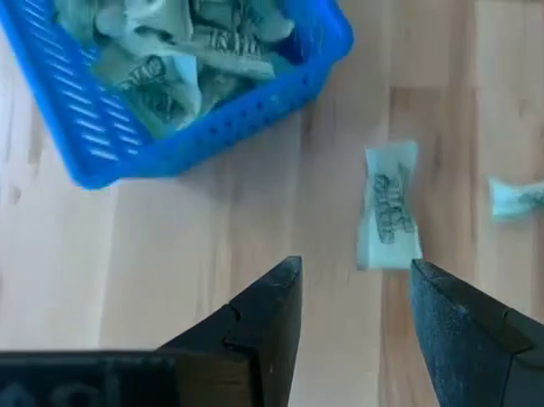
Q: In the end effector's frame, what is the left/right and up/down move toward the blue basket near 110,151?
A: Left 3.9 inches, up 1.1 inches.
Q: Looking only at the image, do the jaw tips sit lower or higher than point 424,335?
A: Higher.
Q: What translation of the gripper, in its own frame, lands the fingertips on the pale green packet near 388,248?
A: Right 0.7 inches, down 0.8 inches, forward 2.5 inches.
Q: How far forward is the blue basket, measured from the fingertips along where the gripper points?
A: Around 2.2 inches.
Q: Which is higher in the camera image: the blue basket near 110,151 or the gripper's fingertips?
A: The blue basket near 110,151.
